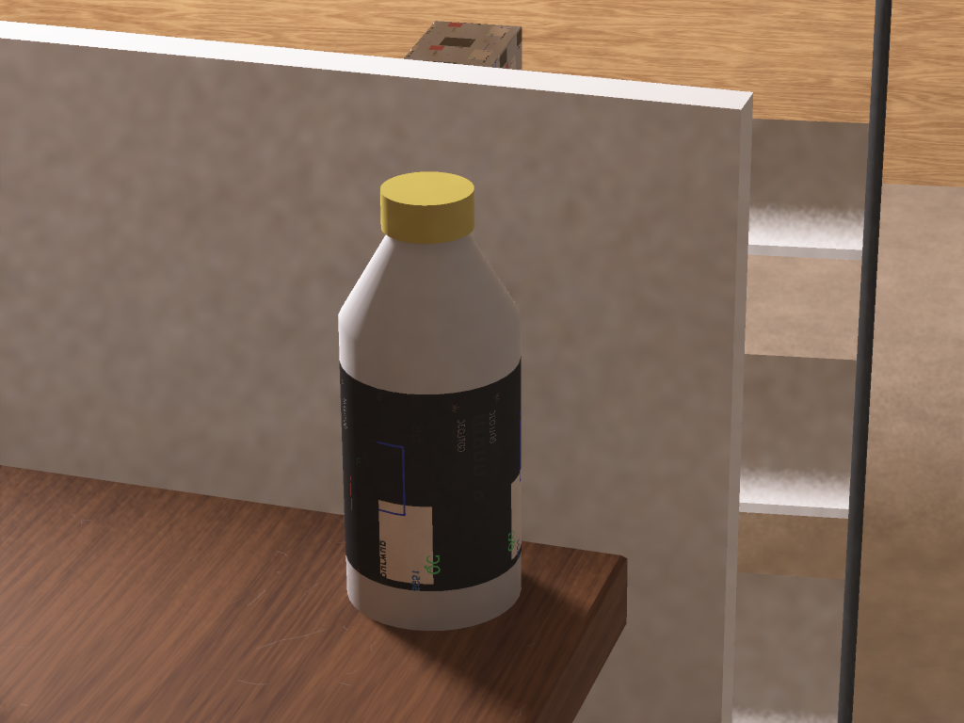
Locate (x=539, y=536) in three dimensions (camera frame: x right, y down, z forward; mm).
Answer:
(23, 70, 1104)

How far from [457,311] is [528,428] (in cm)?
21.7

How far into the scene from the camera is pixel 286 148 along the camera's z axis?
1.069 metres

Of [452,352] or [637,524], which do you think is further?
[637,524]

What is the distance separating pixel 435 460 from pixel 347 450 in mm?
34

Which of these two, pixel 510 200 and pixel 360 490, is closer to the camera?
pixel 360 490

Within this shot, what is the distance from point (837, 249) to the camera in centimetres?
180.1

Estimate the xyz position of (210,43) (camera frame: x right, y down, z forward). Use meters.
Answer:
(-0.106, -0.124, 1.080)

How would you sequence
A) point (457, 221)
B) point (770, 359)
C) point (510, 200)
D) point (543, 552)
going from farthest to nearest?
point (770, 359) > point (510, 200) > point (543, 552) > point (457, 221)

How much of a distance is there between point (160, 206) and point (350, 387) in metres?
0.233

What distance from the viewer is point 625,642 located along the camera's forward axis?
3.647 feet

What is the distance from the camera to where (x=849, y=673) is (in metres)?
1.926

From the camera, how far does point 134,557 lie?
37.82 inches

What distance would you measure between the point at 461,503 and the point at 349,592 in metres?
0.061

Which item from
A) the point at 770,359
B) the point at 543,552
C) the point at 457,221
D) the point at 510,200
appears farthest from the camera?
the point at 770,359

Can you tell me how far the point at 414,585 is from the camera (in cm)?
90.6

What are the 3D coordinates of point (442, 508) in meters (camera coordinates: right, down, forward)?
(-0.013, 0.048, 0.894)

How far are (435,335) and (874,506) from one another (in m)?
1.892

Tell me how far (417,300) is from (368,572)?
10.0cm

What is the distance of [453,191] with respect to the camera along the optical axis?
2.877 ft

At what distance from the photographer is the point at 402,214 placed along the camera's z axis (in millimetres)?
870

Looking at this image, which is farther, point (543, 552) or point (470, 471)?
point (543, 552)

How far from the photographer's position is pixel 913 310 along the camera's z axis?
315.2 cm
